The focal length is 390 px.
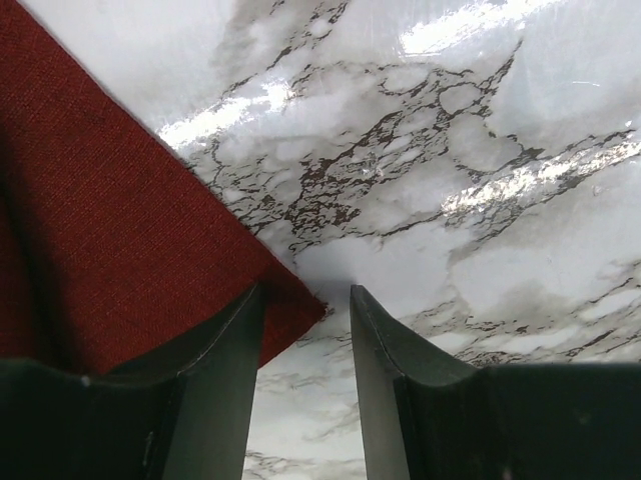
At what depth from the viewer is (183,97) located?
0.125m

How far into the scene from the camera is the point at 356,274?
14.9cm

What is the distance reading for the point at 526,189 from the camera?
0.443 ft

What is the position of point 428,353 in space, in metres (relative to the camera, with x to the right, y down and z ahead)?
(0.022, 0.023, 0.083)

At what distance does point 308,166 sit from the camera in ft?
0.436

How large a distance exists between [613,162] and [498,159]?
0.129ft

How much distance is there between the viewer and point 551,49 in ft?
0.387

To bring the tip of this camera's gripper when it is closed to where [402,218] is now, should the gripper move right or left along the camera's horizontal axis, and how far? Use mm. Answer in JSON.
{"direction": "right", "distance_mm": 34}

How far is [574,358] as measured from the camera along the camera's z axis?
6.42 inches

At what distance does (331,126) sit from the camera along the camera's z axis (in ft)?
0.419

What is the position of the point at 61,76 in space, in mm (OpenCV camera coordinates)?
(-82, -53, 122)

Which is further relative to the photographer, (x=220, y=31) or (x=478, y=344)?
(x=478, y=344)

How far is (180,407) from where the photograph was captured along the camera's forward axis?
62mm

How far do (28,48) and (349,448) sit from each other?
0.654ft

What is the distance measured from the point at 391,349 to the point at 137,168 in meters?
0.104

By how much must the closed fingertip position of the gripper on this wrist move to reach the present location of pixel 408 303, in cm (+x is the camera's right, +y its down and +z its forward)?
(4.0, 0.4, 0.4)

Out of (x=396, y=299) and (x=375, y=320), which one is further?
(x=396, y=299)

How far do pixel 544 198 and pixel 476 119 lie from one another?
3.8 cm

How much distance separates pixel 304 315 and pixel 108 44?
0.372ft

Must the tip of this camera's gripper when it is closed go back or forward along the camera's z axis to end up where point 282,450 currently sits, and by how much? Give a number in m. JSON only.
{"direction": "forward", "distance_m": 0.037}

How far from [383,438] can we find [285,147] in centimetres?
9.3

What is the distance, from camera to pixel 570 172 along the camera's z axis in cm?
13.3

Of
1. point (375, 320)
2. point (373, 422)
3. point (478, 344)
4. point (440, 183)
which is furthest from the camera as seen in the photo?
point (478, 344)

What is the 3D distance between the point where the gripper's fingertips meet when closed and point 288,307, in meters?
0.010

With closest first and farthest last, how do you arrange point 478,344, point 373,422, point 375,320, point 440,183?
point 373,422 < point 375,320 < point 440,183 < point 478,344

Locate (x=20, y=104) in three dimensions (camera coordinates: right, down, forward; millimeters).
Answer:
(-97, -45, 125)
